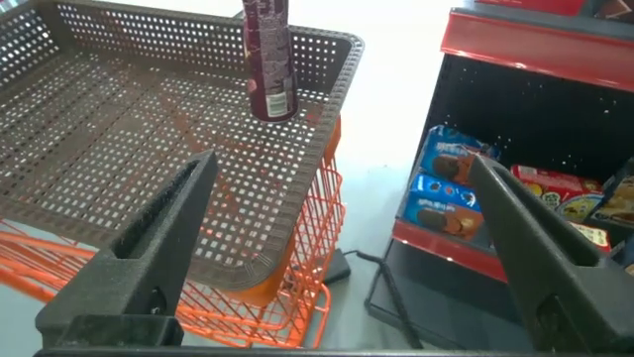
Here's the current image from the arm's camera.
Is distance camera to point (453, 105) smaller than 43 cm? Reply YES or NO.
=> NO.
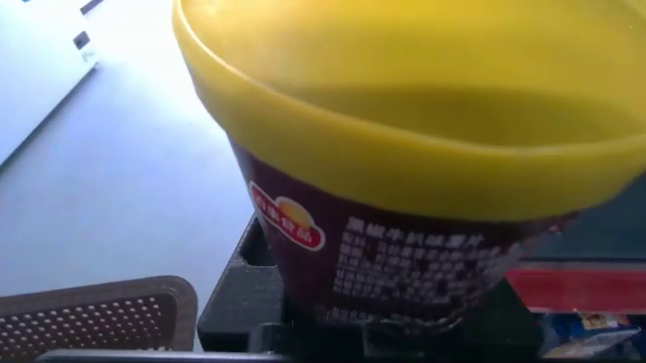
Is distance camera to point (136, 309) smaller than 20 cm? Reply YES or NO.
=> NO.
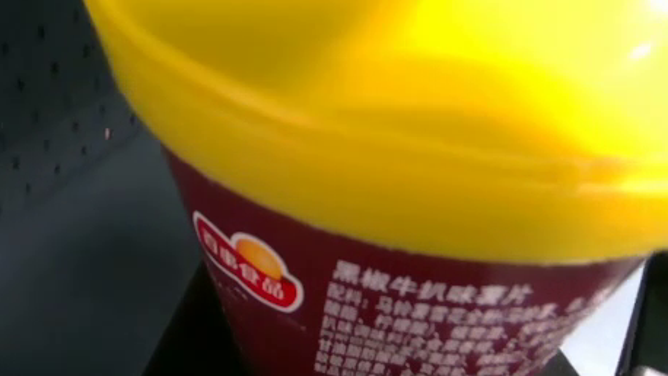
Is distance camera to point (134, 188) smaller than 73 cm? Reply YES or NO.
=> YES.
